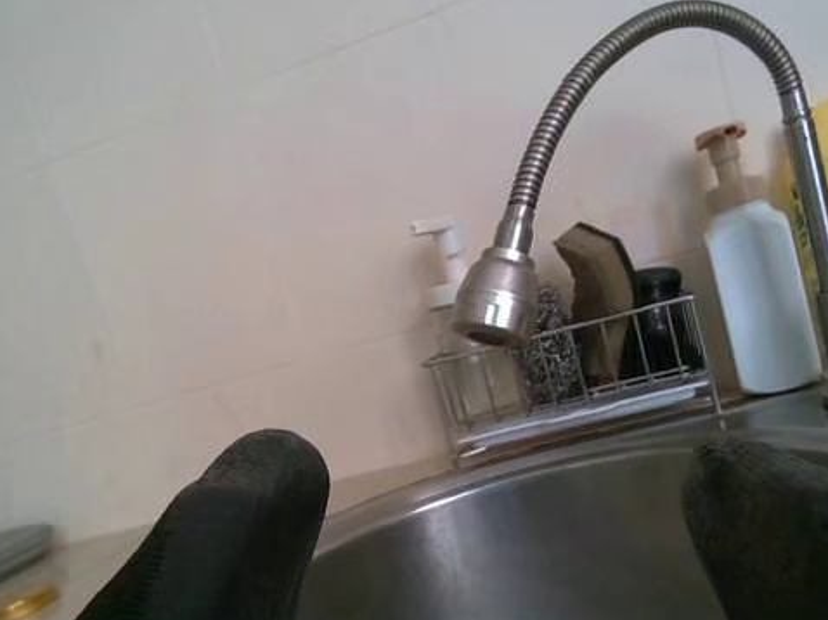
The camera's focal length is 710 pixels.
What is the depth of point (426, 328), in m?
0.598
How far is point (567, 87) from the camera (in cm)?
35.9
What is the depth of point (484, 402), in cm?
55.6
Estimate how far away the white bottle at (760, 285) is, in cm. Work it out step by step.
True size: about 18.4 cm
Endpoints: (722, 127), (785, 390)
Size in pixels = sqrt((785 - 722)^2 + (390 - 127)^2) = 270 px
Distance = focal length * true size / size in pixels = 710 * 18.4 / 270 = 48.4 cm
